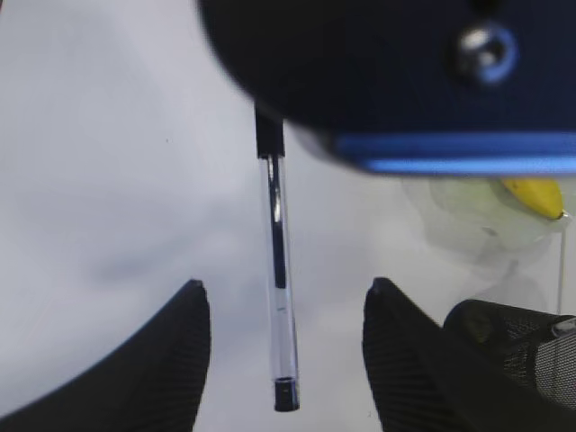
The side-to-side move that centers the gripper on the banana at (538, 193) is 252 mm right.
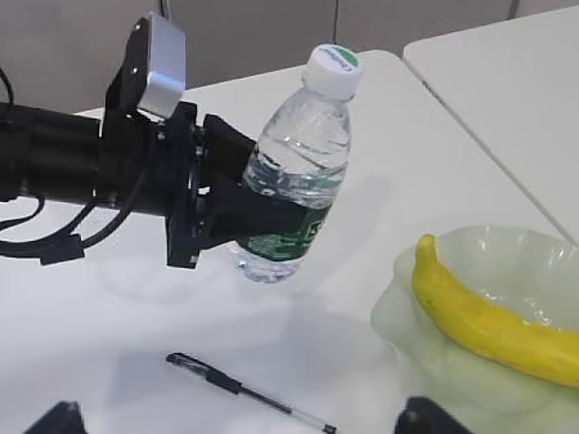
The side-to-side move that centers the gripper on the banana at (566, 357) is 257 mm right.
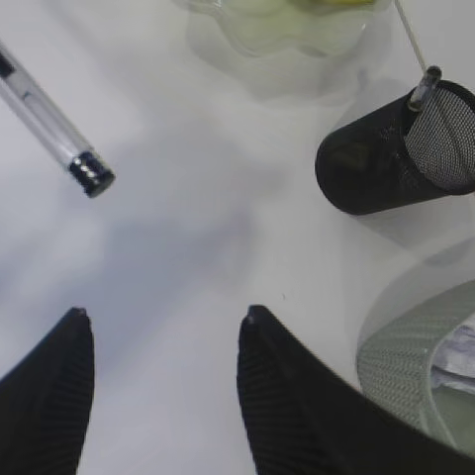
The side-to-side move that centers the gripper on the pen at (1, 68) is 38 mm left.
